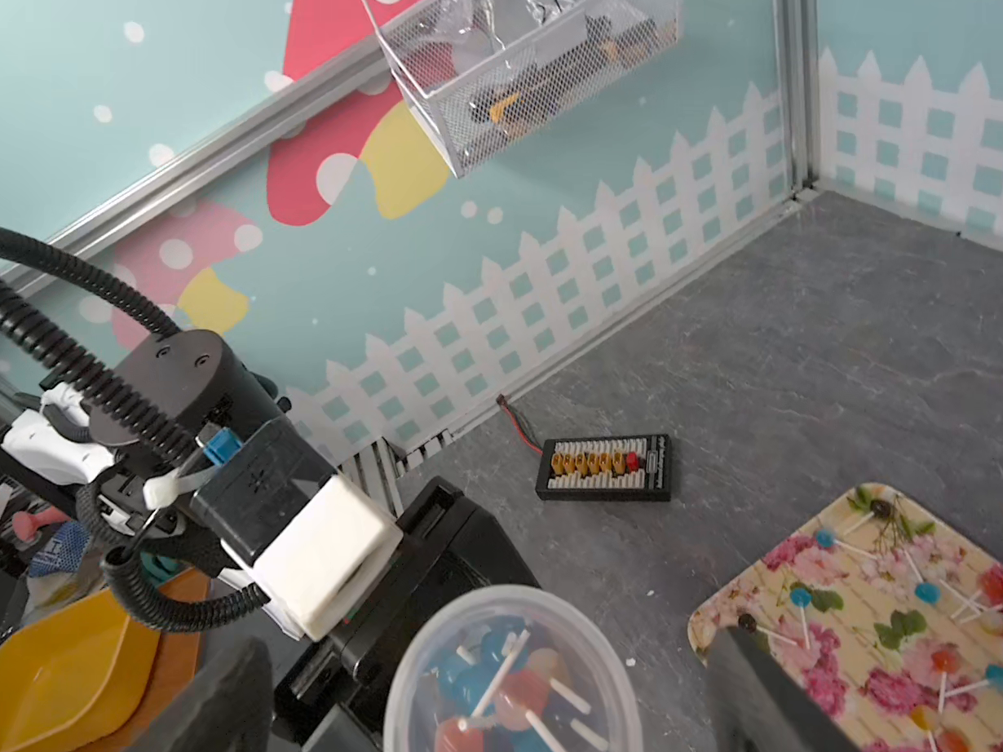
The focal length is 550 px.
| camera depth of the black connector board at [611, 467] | 640 mm |
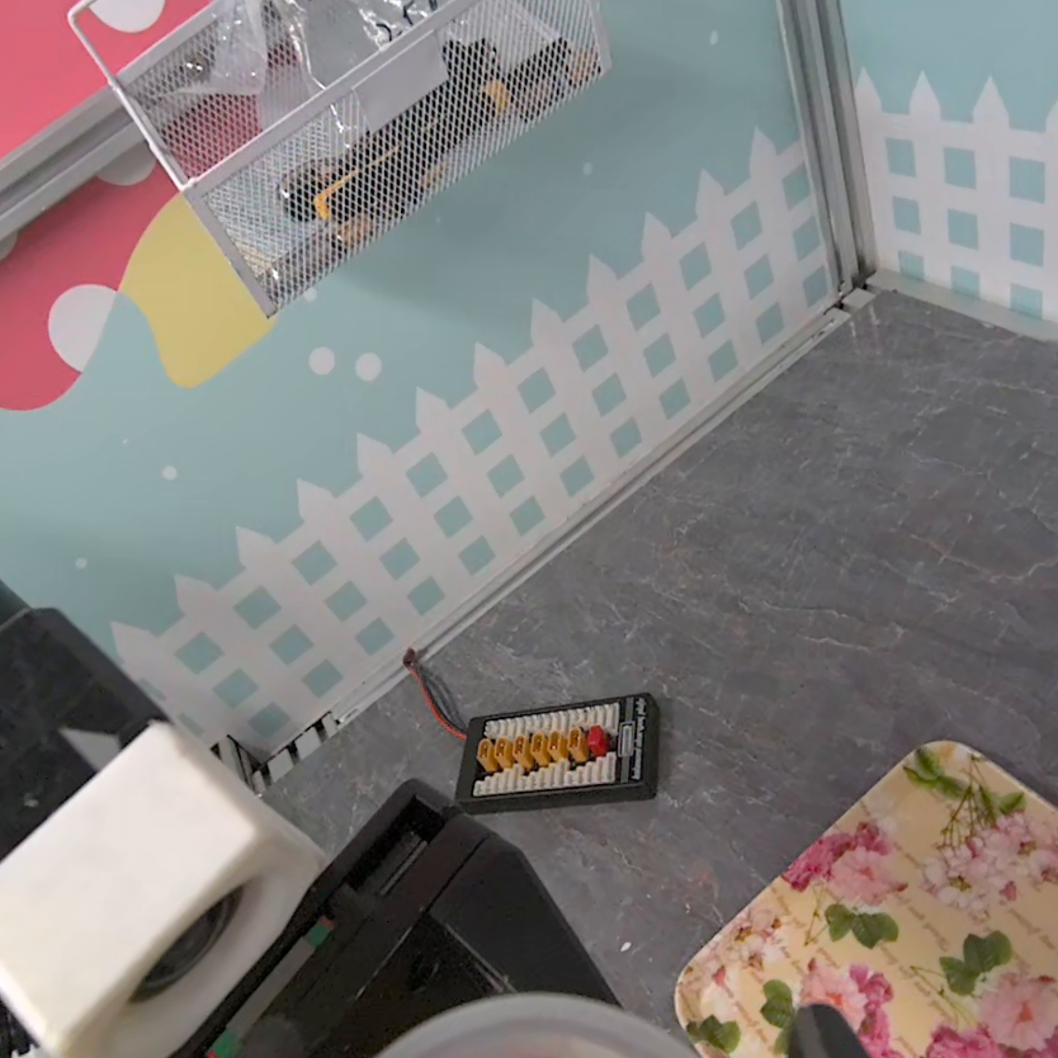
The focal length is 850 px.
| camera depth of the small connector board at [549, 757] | 588 mm |
